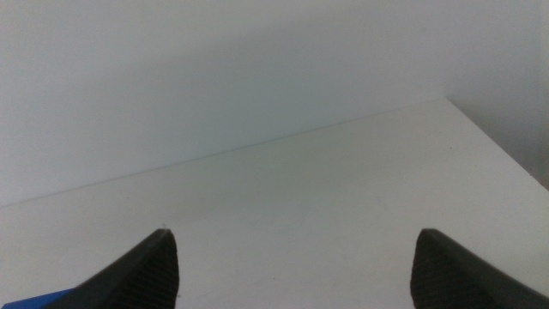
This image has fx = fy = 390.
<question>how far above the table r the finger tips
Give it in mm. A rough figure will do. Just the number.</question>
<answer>189</answer>
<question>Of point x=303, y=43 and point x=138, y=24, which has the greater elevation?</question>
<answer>point x=138, y=24</answer>
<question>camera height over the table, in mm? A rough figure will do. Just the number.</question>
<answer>270</answer>
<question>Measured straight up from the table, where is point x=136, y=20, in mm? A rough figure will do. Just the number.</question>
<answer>246</answer>
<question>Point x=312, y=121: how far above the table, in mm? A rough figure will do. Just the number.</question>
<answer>15</answer>
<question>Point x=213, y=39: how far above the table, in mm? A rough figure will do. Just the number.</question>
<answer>188</answer>
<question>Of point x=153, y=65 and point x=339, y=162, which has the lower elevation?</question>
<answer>point x=339, y=162</answer>
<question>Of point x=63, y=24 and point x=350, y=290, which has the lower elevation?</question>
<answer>point x=350, y=290</answer>
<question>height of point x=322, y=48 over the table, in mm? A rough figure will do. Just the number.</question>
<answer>131</answer>
